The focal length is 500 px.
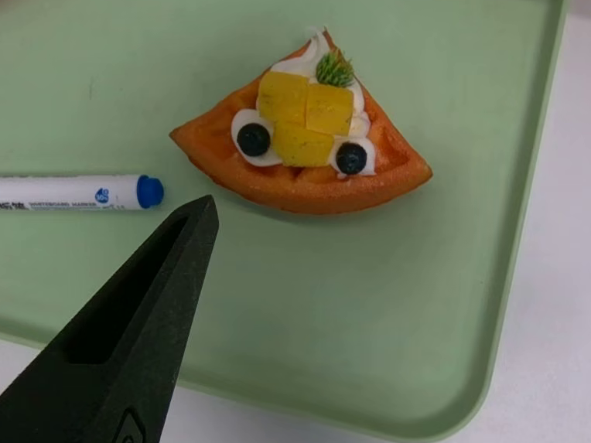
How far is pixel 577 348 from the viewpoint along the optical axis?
0.217 m

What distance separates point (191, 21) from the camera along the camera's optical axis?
0.867 ft

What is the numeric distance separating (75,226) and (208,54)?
10.6 cm

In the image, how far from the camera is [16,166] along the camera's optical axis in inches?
10.37

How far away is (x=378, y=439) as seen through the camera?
0.730 feet

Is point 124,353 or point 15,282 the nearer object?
point 124,353

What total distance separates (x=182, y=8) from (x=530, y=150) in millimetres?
187

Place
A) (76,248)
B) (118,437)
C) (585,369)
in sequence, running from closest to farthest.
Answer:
(118,437)
(585,369)
(76,248)

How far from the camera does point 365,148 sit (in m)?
0.201

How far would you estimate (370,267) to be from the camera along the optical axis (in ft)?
0.765

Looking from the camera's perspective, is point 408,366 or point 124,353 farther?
point 408,366

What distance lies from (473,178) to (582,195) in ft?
0.177

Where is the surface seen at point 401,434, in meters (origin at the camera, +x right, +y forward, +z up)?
(0.048, 0.220, -0.096)

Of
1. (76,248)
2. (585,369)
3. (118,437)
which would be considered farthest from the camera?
(76,248)

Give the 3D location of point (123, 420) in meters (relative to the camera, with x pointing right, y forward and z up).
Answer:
(-0.024, 0.075, -0.029)

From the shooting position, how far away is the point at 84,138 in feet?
0.858

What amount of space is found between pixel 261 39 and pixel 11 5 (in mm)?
129

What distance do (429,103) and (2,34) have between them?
8.57 inches

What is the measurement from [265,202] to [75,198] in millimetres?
88

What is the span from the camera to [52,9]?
0.902ft

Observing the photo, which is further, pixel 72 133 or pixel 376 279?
pixel 72 133

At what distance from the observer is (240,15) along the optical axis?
10.30 inches

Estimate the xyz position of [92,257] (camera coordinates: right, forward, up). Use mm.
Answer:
(-94, 251, -17)
